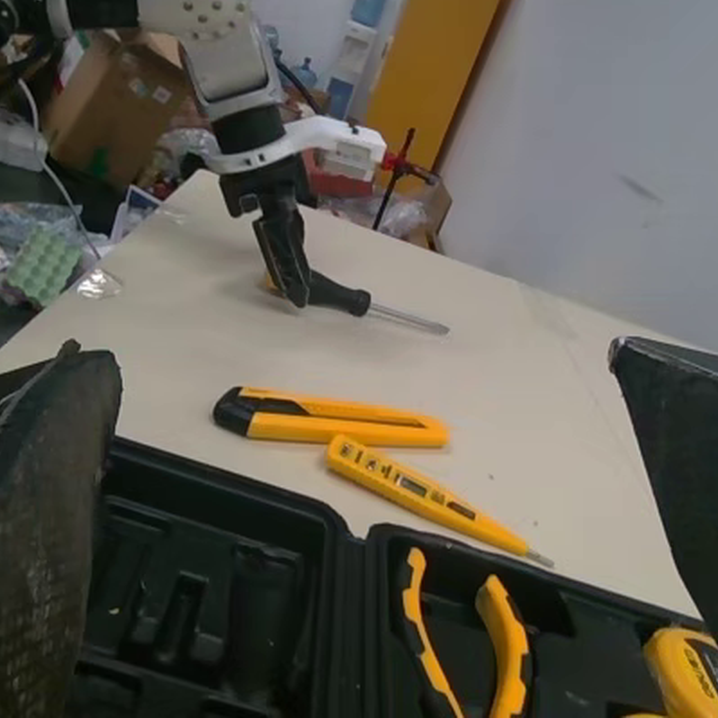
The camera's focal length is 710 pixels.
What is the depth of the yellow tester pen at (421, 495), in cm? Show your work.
Real size: about 12.0 cm
Edges: (330, 448), (552, 563)
Size in the image = sqrt((552 - 330)^2 + (563 - 448)^2) = 250 px
Distance = focal length * real size / size in the image = 710 * 12.0 / 250 = 34.1 cm
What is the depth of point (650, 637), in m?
0.28
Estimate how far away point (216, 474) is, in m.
0.28
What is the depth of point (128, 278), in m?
0.46
